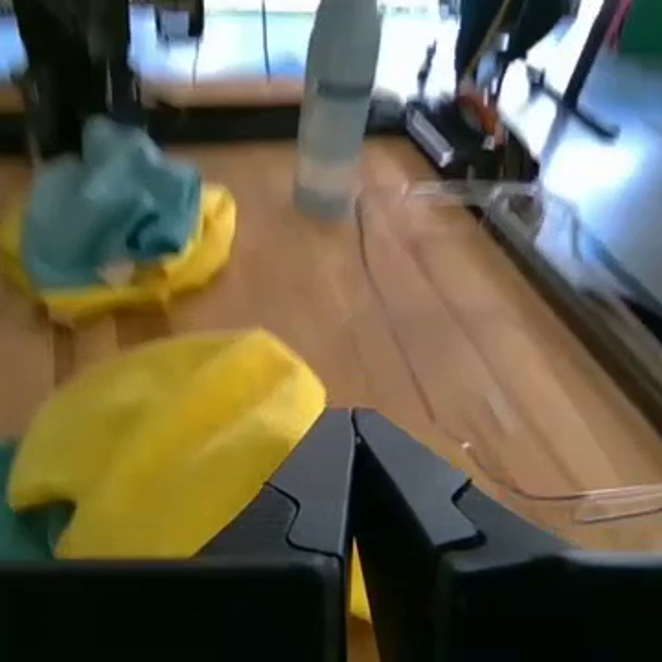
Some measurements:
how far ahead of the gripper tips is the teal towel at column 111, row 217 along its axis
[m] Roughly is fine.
0.35 m

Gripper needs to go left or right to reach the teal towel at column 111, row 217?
left

